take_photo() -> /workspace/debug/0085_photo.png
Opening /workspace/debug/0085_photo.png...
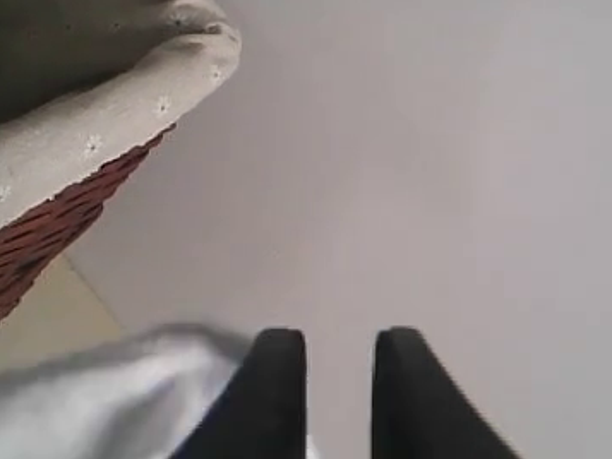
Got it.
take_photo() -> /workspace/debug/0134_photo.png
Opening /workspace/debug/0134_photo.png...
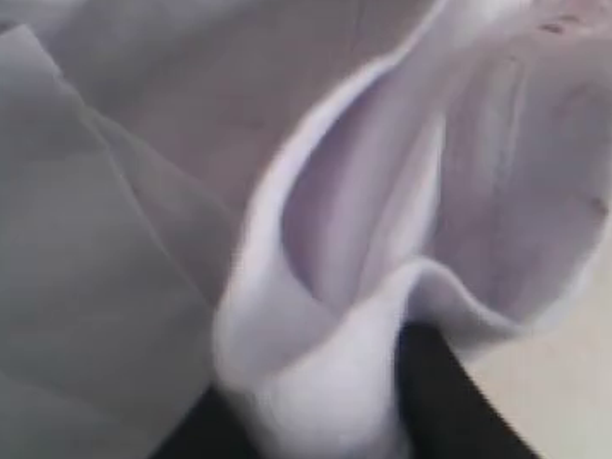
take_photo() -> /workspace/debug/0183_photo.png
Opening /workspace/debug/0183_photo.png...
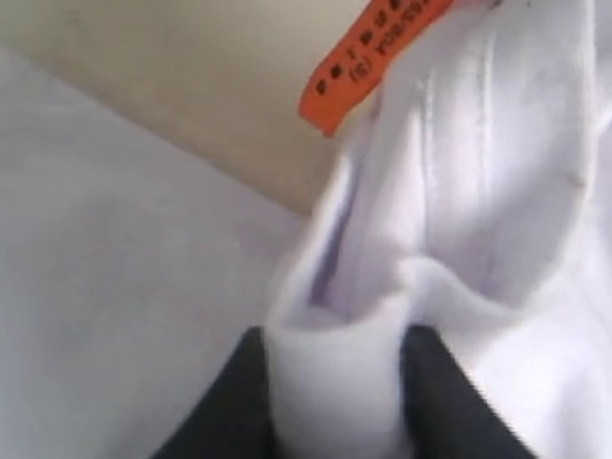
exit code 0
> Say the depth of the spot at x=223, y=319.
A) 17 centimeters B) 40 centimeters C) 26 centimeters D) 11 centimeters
C
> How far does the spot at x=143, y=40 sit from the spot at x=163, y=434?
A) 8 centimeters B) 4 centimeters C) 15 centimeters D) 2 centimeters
C
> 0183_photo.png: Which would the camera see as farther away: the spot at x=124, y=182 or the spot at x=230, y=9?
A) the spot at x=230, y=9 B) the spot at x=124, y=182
A
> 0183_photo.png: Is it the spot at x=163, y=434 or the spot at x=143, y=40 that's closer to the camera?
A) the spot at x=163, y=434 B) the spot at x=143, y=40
A
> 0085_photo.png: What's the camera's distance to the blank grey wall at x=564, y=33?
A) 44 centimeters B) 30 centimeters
A
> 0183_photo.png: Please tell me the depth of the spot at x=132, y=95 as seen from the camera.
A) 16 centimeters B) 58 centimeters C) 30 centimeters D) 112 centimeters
C
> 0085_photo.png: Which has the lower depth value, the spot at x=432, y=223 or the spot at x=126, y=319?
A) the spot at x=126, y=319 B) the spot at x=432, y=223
B
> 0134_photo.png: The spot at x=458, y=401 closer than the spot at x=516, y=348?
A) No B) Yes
B
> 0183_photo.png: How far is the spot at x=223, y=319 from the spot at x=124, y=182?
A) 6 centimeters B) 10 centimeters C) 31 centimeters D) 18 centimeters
A
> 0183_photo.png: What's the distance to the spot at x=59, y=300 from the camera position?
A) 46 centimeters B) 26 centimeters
B
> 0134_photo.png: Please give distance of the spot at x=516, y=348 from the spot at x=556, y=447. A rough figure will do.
3 centimeters
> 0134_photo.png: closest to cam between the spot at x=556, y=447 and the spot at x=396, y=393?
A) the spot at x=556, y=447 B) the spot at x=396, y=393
B
